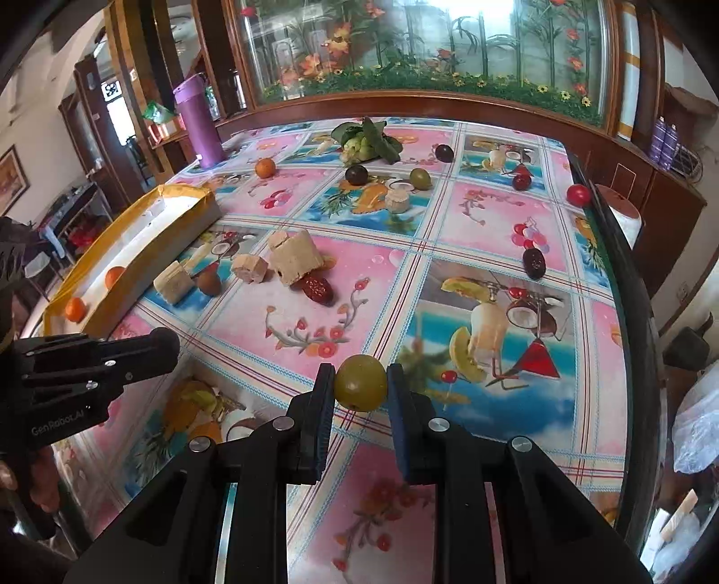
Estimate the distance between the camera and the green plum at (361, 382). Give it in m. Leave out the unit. 0.108
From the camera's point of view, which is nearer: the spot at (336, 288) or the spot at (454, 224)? spot at (336, 288)
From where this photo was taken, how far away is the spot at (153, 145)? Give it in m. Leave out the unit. 1.432
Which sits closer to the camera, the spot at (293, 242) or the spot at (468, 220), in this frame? spot at (293, 242)
